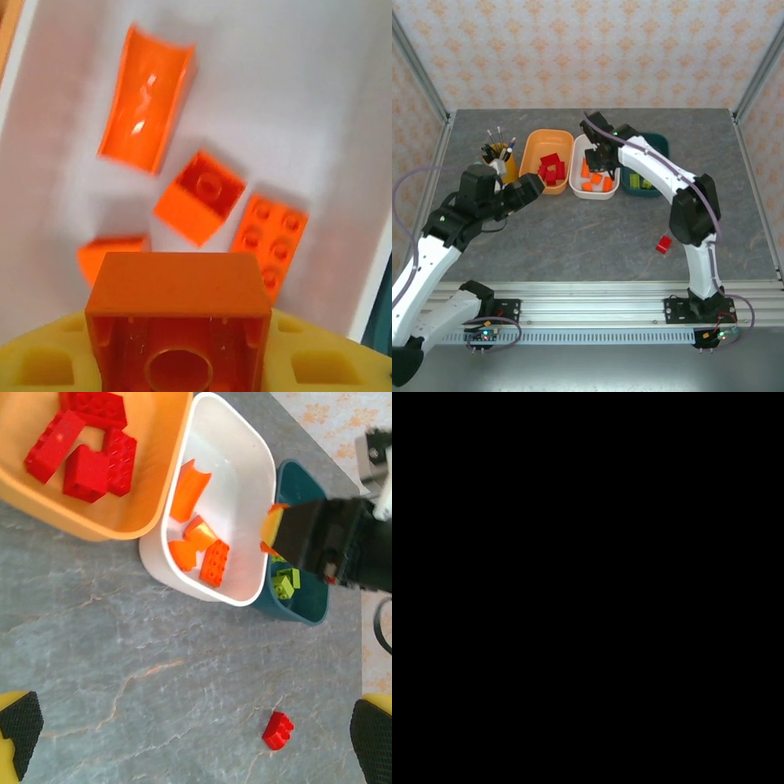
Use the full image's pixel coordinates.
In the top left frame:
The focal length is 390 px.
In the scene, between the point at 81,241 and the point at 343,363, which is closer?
the point at 343,363

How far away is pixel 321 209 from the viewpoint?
20.5 centimetres

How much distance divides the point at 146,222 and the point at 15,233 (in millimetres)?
67

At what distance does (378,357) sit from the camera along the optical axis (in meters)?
0.07

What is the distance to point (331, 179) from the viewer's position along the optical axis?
0.20 metres

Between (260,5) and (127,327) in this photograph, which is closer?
(127,327)

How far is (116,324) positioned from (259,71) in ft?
0.56

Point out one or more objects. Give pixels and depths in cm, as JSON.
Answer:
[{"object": "orange brick", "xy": [181, 331], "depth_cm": 7.1}, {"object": "white tub", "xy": [310, 37], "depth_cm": 20.7}]

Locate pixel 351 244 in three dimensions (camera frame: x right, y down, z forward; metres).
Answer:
(0.067, 0.021, 0.171)

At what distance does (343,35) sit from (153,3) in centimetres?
10.4

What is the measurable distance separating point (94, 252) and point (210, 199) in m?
0.06

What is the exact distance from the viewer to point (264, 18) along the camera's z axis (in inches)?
8.15

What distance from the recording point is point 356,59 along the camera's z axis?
8.01 inches

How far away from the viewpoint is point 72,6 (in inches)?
6.75

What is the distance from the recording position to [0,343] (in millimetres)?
160

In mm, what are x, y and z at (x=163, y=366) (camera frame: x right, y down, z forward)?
(-6, 32, 74)

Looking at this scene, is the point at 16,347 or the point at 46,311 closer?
the point at 16,347

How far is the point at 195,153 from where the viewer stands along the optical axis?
200mm
